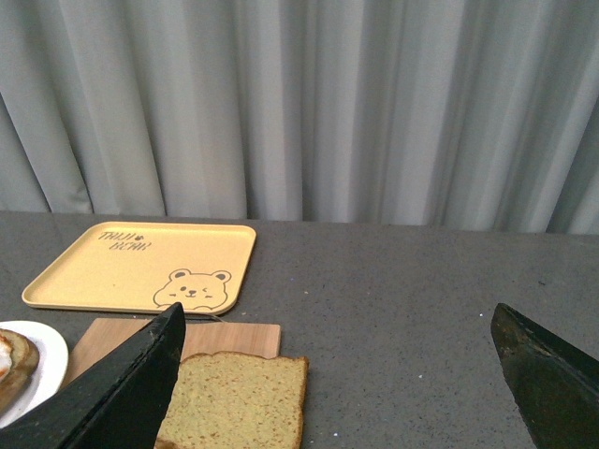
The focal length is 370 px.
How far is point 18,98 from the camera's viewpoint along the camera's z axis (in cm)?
62.4

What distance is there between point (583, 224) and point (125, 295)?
0.804 metres

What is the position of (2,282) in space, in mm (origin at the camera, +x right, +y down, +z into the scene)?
(-463, 83, 574)

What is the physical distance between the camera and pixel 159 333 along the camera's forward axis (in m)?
0.084

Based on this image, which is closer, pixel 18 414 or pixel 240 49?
pixel 18 414

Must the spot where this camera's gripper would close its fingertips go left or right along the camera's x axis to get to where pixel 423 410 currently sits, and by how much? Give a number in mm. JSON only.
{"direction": "right", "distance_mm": 120}

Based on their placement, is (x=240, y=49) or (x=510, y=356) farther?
(x=240, y=49)

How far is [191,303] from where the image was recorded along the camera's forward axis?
0.522 metres

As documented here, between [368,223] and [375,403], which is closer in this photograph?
[375,403]

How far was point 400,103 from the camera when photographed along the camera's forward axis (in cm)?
64.2

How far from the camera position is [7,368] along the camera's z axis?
38.7 centimetres

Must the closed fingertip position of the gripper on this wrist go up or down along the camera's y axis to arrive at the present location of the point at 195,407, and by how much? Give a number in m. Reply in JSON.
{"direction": "down", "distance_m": 0.155}

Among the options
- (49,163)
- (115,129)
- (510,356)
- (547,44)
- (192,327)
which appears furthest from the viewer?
(49,163)

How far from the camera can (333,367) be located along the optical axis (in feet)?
1.418

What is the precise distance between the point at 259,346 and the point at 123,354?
0.385 meters

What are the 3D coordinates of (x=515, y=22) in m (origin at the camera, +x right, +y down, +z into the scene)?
(0.322, -0.309, 0.553)

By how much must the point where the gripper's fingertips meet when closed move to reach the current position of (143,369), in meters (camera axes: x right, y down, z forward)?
(-0.040, 0.007, -0.024)

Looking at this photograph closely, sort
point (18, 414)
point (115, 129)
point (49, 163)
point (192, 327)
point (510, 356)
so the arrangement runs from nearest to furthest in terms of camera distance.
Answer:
point (510, 356)
point (18, 414)
point (192, 327)
point (115, 129)
point (49, 163)

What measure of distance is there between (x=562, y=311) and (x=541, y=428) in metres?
0.535

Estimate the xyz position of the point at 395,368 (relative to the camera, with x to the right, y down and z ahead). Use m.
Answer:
(0.110, 0.161, 0.430)

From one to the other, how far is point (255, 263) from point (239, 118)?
25.7cm

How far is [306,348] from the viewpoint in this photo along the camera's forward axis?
45.8 centimetres

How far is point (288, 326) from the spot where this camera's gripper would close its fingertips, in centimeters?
40.4

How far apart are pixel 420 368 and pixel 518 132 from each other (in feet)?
1.466

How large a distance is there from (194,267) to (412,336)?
34.5cm

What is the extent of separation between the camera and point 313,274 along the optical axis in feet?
1.924

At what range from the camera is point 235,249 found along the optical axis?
64.5 cm
